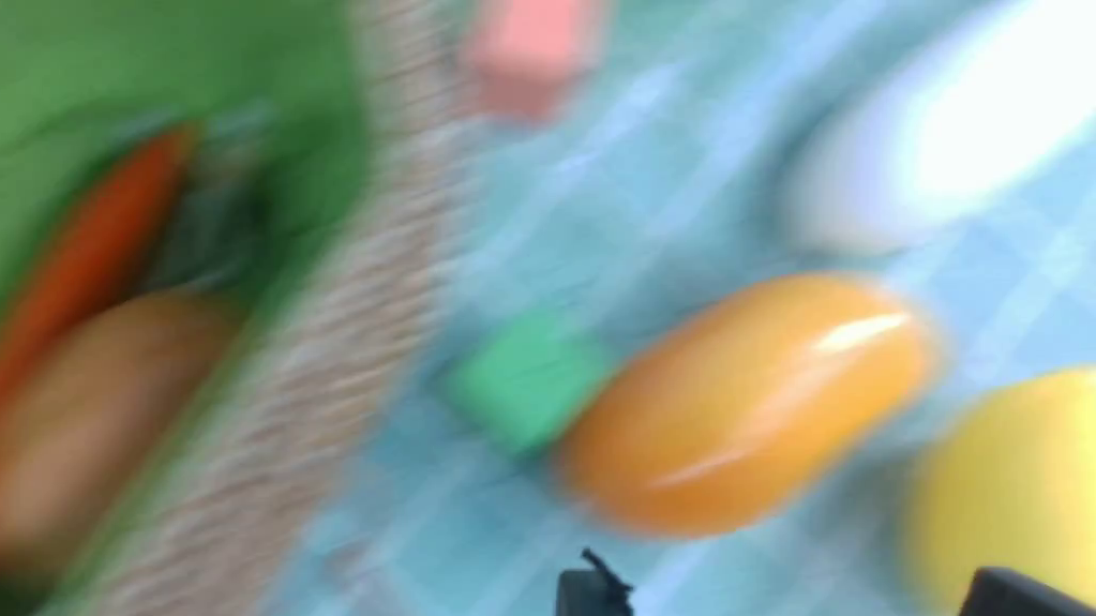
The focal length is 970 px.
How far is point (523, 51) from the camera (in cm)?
31.4
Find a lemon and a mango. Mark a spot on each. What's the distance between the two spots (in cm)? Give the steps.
Lemon: pixel (1010, 481), depth ≈ 28.1 cm
Mango: pixel (742, 402), depth ≈ 27.4 cm
Gap across the image ≈ 8.2 cm
Depth gap = 28.1 − 27.4 = 0.7 cm
Straight-line distance = √(gap across the image² + depth gap²) = √(8.2² + 0.7²) = 8.2 cm
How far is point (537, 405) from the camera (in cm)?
29.6
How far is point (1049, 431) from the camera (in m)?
0.280
